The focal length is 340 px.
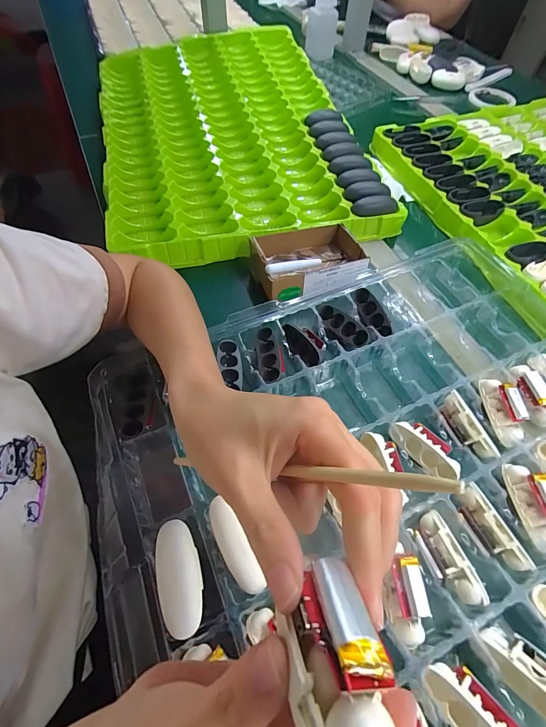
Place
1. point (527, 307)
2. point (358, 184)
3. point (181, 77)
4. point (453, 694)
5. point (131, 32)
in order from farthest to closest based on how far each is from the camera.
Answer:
point (131, 32) → point (181, 77) → point (358, 184) → point (527, 307) → point (453, 694)

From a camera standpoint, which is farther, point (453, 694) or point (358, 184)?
point (358, 184)

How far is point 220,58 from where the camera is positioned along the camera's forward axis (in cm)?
62.7

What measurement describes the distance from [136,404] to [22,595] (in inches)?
5.83

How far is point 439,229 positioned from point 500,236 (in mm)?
83

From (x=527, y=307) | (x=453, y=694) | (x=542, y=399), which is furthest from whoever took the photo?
(x=527, y=307)

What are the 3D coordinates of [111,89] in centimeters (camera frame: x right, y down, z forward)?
(-29.3, -49.6, 60.9)

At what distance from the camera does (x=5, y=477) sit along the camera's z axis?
0.675 ft

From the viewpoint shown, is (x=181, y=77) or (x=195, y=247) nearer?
(x=195, y=247)

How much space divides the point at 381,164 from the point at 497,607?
604mm

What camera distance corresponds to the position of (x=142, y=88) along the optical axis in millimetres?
601

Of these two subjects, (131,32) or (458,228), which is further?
(131,32)

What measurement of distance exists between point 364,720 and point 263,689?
33 millimetres

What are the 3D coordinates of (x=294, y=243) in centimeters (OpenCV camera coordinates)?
(2.8, -15.4, 43.0)

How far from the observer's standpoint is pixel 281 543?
11.7 centimetres

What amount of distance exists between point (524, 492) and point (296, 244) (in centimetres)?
34.9

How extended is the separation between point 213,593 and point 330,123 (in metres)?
0.616

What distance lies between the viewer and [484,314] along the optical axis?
39.2 cm

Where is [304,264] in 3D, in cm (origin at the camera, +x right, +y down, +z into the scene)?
(3.7, -11.5, 39.0)

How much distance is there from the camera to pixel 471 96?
72.9cm

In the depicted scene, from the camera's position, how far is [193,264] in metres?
0.410

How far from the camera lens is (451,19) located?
95.1 centimetres

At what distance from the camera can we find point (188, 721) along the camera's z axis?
4.30 inches
